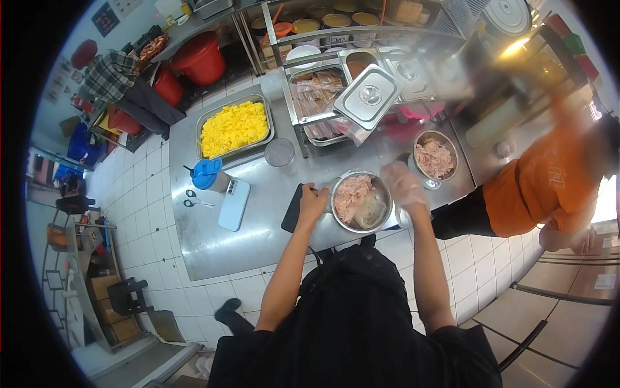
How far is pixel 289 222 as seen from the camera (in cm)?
59.6

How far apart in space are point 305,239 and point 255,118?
452 mm

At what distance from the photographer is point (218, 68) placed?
138.5 cm

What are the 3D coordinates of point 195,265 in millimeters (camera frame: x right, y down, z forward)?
(-508, 271, 573)

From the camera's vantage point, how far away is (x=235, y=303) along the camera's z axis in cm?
133.7

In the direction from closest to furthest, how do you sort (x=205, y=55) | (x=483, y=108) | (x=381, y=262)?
(x=381, y=262) < (x=483, y=108) < (x=205, y=55)

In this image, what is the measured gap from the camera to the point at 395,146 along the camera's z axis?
74.7 cm

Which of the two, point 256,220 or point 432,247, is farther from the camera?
point 256,220

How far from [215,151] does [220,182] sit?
11.1 cm

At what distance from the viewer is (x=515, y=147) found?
2.117ft

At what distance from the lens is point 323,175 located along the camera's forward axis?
70.9cm

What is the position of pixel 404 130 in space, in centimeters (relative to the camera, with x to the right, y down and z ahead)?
(29.6, -25.5, 74.4)

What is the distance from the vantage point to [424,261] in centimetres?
37.4

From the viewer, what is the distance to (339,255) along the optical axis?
20.46 inches

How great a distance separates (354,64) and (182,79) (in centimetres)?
183.3

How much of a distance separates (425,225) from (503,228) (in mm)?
595

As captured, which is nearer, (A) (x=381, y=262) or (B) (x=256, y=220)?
(A) (x=381, y=262)

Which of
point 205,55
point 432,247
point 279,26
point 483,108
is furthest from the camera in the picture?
point 279,26

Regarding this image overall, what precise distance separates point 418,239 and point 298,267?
0.908 feet

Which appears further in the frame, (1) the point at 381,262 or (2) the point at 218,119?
(2) the point at 218,119

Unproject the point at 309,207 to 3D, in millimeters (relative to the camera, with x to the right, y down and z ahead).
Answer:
(-55, 37, 486)

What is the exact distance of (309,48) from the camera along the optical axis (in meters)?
0.594

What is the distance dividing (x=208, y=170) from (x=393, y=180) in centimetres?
49.8
